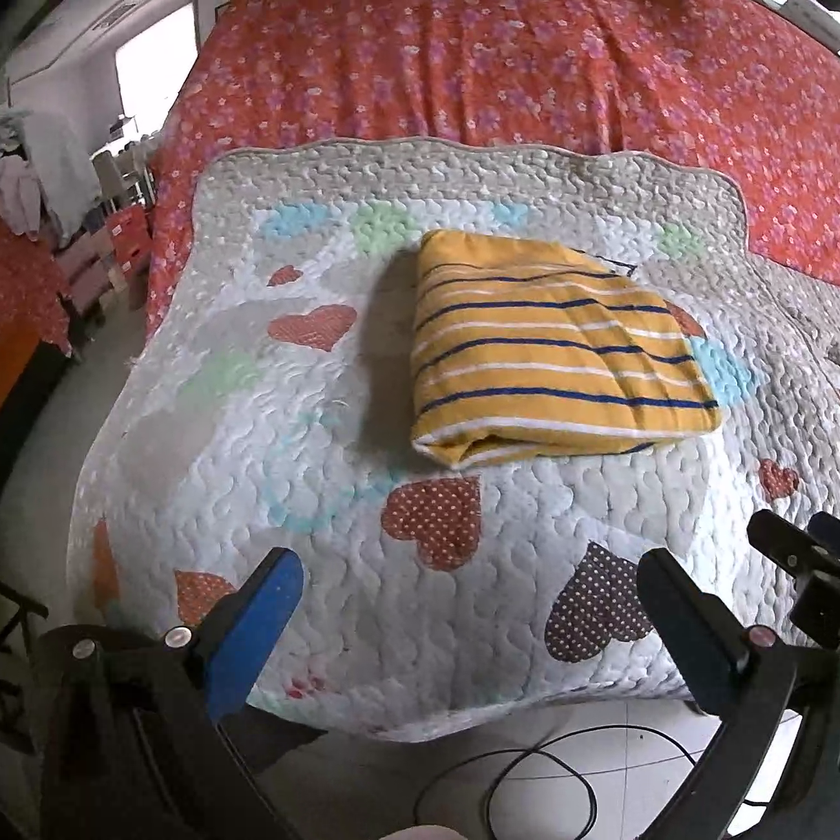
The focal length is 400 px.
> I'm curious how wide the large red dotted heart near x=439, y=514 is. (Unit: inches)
2.3
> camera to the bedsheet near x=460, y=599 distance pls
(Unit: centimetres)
21.5
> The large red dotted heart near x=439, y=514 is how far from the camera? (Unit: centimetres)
23.3
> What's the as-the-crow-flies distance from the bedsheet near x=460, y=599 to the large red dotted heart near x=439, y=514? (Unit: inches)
2.0
